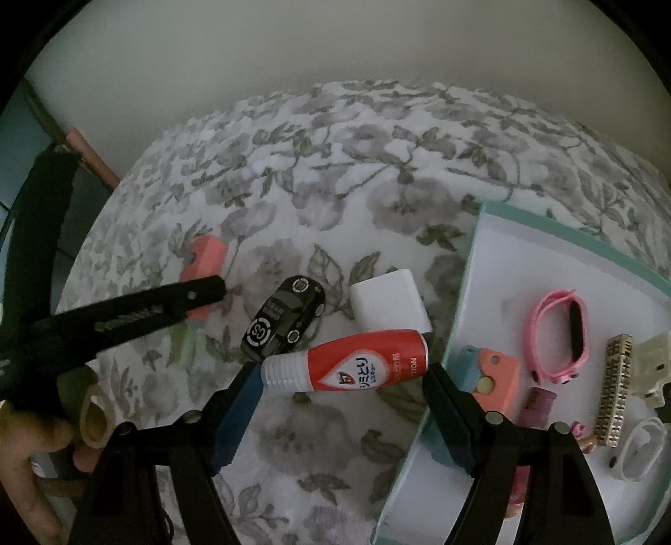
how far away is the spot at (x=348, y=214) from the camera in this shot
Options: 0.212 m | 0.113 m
0.212 m

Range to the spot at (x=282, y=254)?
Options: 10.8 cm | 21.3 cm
21.3 cm

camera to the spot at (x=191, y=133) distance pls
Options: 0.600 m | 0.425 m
0.425 m

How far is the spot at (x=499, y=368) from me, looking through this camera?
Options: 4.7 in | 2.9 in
4.7 in

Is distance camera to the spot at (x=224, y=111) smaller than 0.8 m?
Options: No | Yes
Yes

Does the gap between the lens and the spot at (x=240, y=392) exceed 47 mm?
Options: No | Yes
Yes

